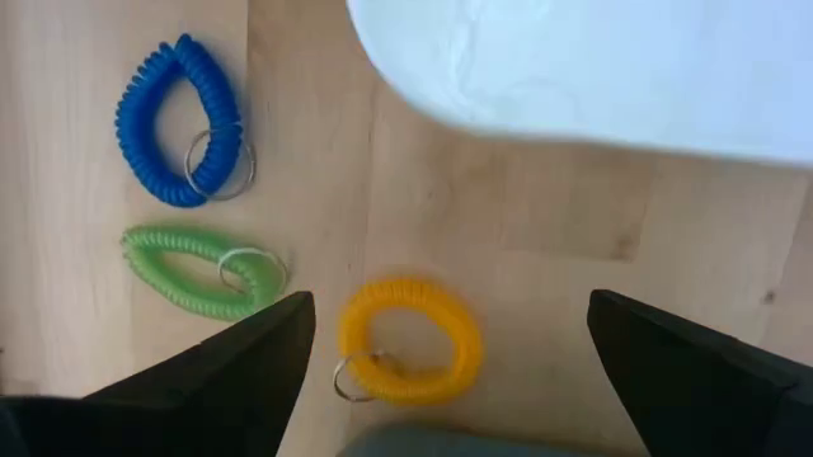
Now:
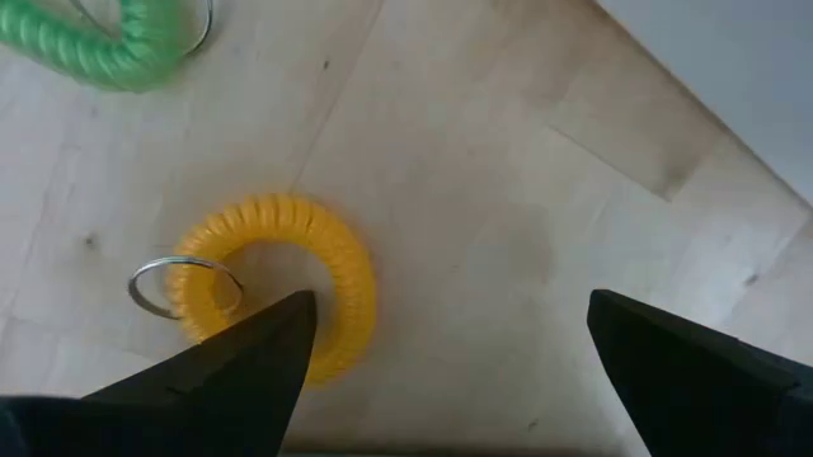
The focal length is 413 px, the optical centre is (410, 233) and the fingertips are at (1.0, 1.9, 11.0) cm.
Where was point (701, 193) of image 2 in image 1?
[659, 245]
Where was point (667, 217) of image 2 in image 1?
[637, 272]
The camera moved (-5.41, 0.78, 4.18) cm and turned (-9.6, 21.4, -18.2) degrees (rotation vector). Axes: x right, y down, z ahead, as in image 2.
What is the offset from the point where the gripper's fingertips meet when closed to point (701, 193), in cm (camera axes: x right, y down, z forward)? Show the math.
In image 1: (659, 245)
Lens distortion: small
With the camera's turn undone = (659, 245) rotated by (9.6, -21.4, 18.2) degrees = (479, 224)
Disparity in x = 479 - 701 = -222 px
Pixels from centre = 479 - 410 = 69 px
Depth = (focal length · move right - pixels from centre · move ahead) / disparity = (413 · (-5.41) - 69 · 4.18) / (-222) = (-2234.33 - 288.42) / (-222) = -2522.75 / (-222) = 11.4 cm
Right of the camera ≈ 8.2 cm
Down from the camera ≈ -1.1 cm
Offset = (right, down, depth) - fingertips = (8.2, -1.1, 11.4) - (1.0, 1.9, 11.0) = (7.2, -3.0, 0.4) cm
Between the fingers? no
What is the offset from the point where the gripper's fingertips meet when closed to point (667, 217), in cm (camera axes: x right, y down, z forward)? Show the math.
In image 1: (637, 272)
Lens distortion: small
With the camera's turn undone = (637, 272) rotated by (9.6, -21.4, 18.2) degrees = (454, 240)
Disparity in x = 454 - 667 = -213 px
Pixels from centre = 454 - 410 = 44 px
Depth = (focal length · move right - pixels from centre · move ahead) / disparity = (413 · (-5.41) - 44 · 4.18) / (-213) = (-2234.33 - 183.92) / (-213) = -2418.25 / (-213) = 11.4 cm
Right of the camera = (x - centre x) · depth / focal length = (667 - 410) · 11.4 / 413 = 7.1 cm
Down from the camera = (y - centre y) · depth / focal length = (217 - 233) · 11.4 / 413 = -0.4 cm
Offset = (right, down, depth) - fingertips = (7.1, -0.4, 11.4) - (1.0, 1.9, 11.0) = (6.1, -2.3, 0.4) cm
Between the fingers? no
